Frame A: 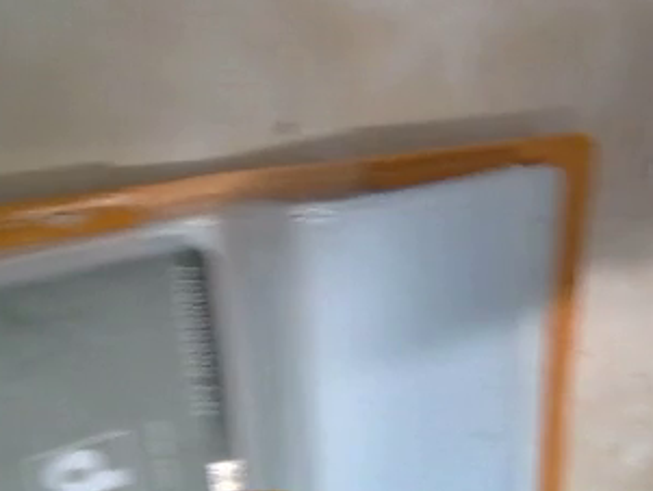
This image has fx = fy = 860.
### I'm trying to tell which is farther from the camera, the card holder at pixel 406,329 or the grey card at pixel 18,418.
card holder

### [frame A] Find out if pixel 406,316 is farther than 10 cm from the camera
Yep

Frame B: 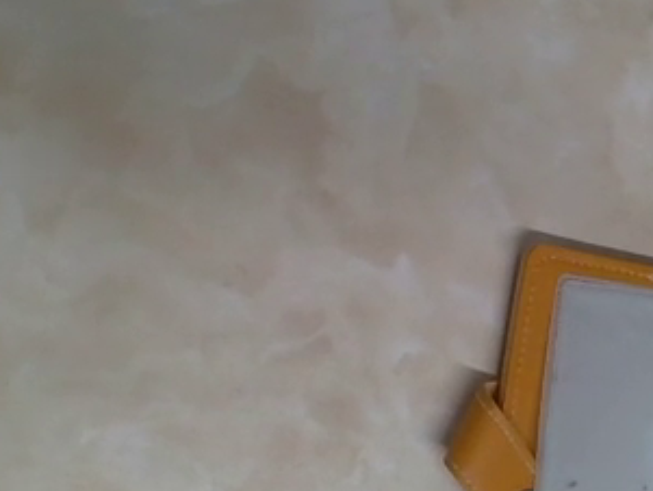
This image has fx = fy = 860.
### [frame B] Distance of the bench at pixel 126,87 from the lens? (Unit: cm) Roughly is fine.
22

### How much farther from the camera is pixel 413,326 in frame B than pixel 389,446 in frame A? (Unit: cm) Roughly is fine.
7

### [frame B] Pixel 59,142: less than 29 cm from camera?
Yep

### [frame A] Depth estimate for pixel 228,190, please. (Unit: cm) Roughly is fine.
15

